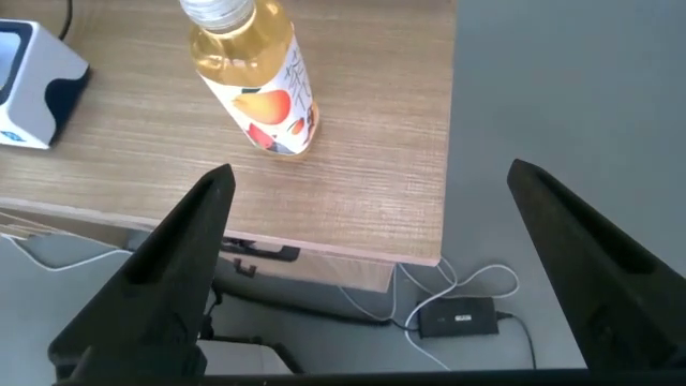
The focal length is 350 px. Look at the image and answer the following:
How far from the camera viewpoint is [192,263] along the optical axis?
0.285 ft

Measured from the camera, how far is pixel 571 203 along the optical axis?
0.313 ft

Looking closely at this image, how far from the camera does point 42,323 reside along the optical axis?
3.456ft

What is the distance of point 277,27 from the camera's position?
20.4 centimetres

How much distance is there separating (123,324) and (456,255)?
3.409ft

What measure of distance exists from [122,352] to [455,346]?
3.341ft

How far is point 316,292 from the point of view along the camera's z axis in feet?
3.350

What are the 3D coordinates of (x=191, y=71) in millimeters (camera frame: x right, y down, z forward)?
(-171, -138, 392)

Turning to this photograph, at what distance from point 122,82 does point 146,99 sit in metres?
0.043

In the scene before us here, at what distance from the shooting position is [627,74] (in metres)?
1.196

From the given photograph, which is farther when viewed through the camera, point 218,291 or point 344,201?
point 218,291

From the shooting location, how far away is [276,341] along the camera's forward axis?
98.4 centimetres

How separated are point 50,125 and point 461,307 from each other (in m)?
0.926

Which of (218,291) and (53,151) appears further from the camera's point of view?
(218,291)

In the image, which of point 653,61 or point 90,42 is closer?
point 90,42

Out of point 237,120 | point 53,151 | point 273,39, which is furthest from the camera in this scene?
point 53,151

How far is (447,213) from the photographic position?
106.6 cm

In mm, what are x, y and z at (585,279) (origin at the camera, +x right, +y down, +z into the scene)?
(58, 21, 84)

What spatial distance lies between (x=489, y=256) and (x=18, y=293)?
4.765 ft

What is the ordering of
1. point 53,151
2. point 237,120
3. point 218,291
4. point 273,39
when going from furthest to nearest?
1. point 218,291
2. point 53,151
3. point 237,120
4. point 273,39

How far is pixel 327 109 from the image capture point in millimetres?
354

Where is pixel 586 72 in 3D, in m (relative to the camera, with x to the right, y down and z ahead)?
(0.845, -0.421, 1.207)

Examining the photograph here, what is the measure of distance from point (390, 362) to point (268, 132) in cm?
86.4
